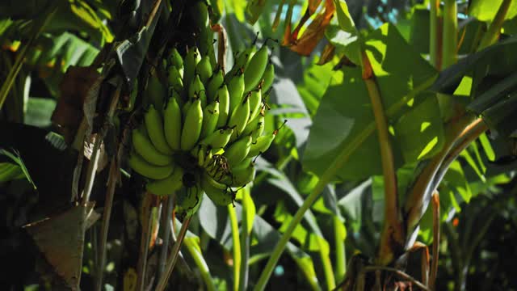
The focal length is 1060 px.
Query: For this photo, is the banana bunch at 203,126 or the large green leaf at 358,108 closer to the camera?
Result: the banana bunch
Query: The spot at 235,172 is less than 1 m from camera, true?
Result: nope
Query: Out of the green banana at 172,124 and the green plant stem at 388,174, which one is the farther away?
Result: the green plant stem
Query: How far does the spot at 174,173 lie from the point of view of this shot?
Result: 2.9 m
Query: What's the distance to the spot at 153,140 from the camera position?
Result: 2.9 m
